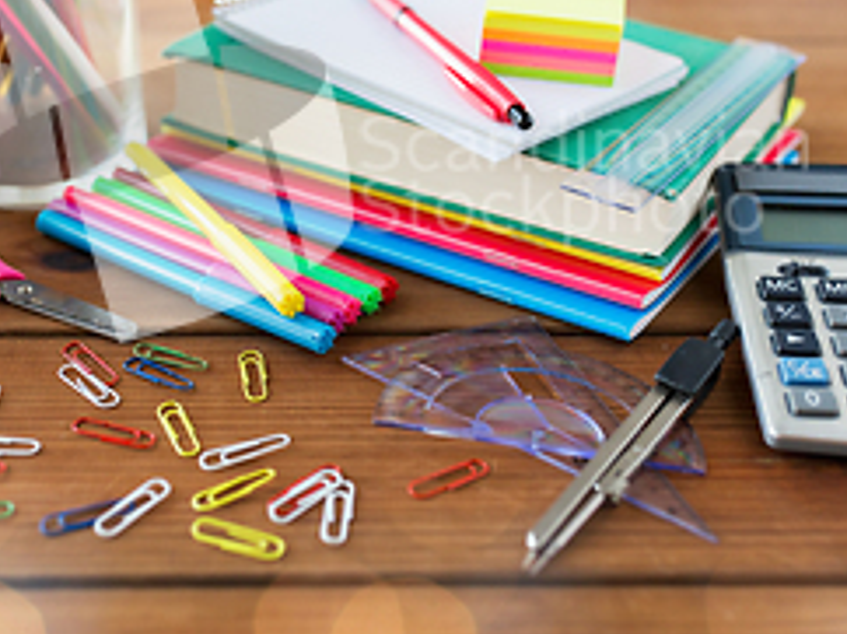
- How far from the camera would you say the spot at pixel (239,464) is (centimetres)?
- 65 cm.
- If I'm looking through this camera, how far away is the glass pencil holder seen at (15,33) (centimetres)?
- 74 cm.
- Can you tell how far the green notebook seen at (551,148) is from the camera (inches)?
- 28 in.
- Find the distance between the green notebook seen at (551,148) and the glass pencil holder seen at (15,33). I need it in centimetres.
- 20 cm.
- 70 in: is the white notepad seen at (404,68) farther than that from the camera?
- No.
